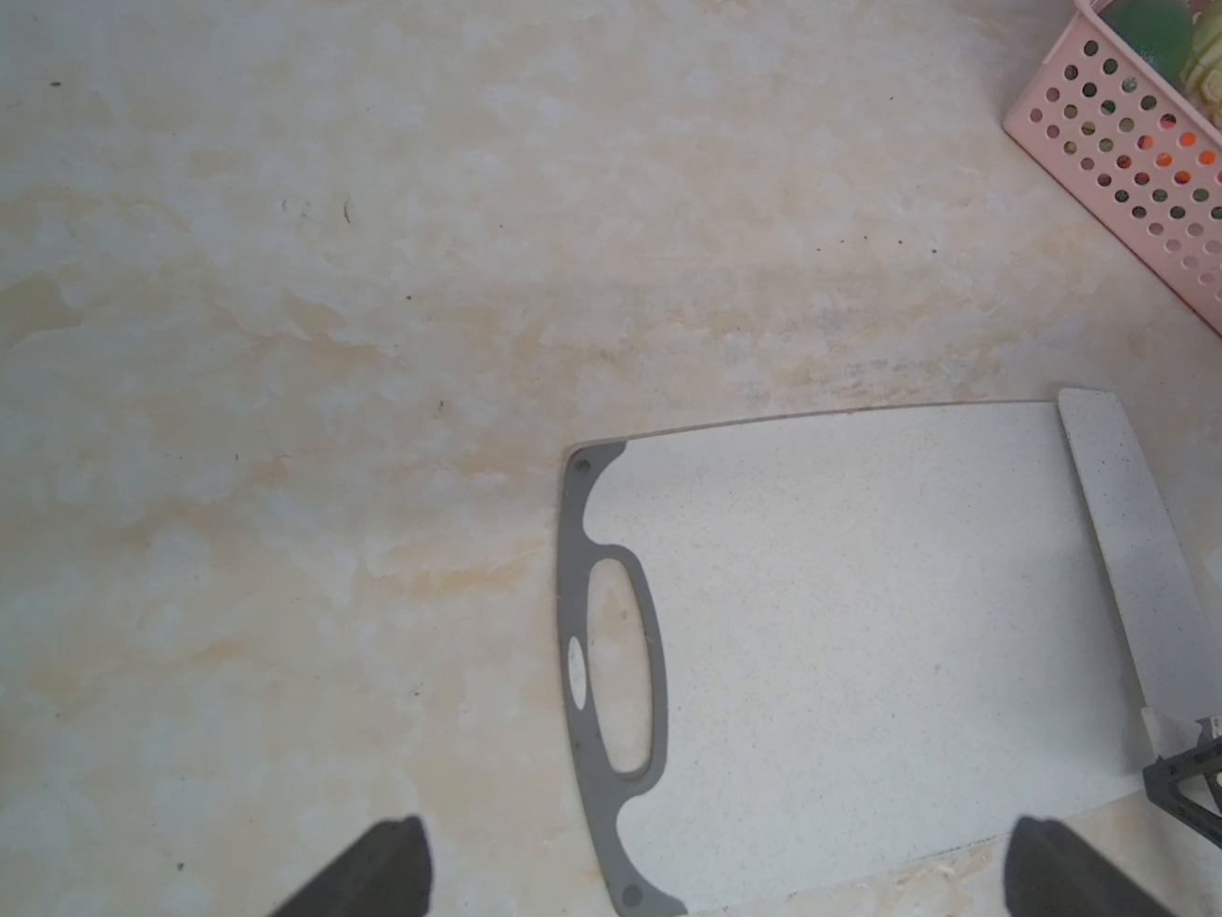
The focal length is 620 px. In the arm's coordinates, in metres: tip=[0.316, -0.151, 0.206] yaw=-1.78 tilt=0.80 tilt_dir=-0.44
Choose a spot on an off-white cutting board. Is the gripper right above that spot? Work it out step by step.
Off-white cutting board: pixel (849, 628)
Going straight down, the gripper lands at: (590, 729)
Offset right in the picture ≈ 0.123 m
Offset up in the picture ≈ 0.040 m
Picture right, in the arm's axes = (cos(yaw), sin(yaw)) = (cos(-1.78), sin(-1.78)) = (-0.208, -0.978)
Picture up, in the arm's axes = (-sin(yaw), cos(yaw)) = (0.978, -0.208)
Move = offset right × picture right + offset up × picture up = 0.123 × (-0.208, -0.978) + 0.040 × (0.978, -0.208) = (0.014, -0.129) m
New position = tip + move = (0.316, -0.151) + (0.014, -0.129) = (0.330, -0.280) m
Length of the move = √(0.014² + (-0.129)²) = 0.130 m
Lined up (within 0.02 m)? 0.130 ≥ 0.02, so no
